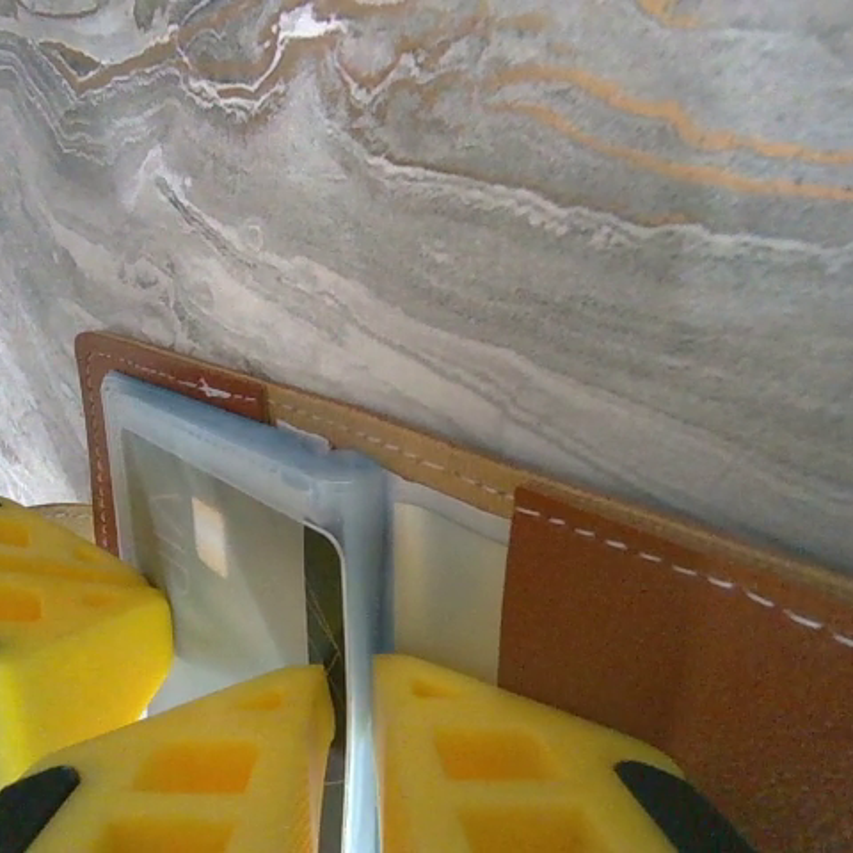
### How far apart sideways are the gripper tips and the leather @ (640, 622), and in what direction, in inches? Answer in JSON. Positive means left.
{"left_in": -1.1}

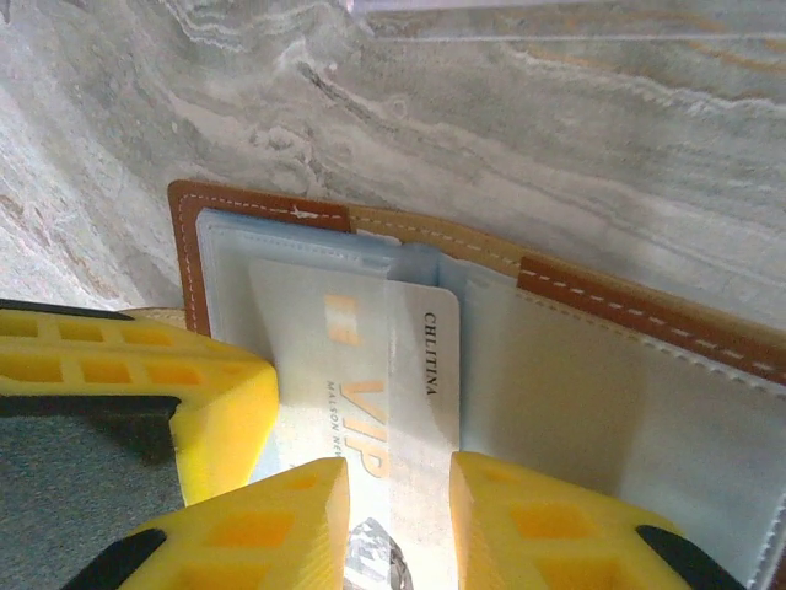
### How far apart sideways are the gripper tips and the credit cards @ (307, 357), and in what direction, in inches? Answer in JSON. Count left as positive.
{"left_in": 0.9}

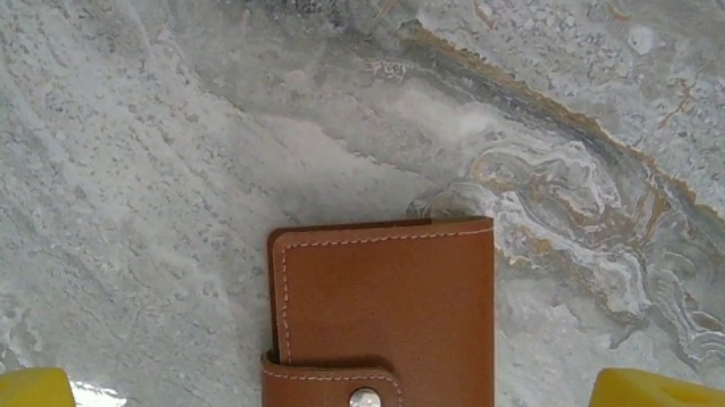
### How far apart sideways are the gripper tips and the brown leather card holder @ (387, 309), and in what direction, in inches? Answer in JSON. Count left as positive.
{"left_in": -0.7}

